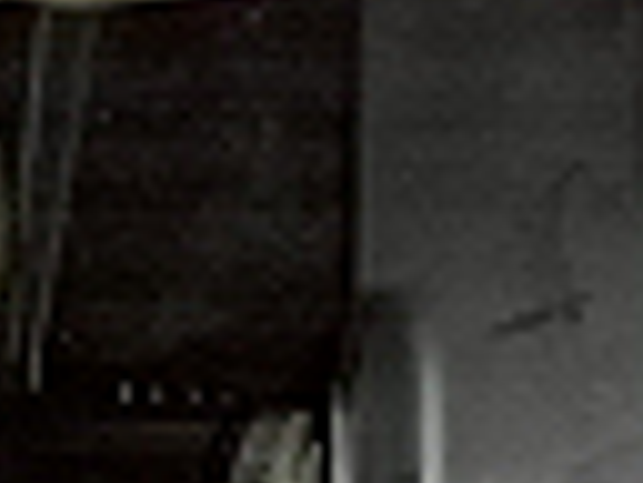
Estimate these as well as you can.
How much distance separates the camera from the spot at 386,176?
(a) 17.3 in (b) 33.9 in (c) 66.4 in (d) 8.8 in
(a)
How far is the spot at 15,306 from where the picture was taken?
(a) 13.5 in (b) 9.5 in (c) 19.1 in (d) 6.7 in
(c)
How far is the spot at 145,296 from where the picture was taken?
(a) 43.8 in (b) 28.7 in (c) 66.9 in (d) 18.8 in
(d)
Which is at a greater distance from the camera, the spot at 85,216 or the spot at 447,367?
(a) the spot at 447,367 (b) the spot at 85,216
(b)
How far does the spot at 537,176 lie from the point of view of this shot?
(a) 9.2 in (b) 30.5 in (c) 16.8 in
(c)
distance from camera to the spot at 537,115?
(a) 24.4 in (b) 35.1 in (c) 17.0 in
(c)
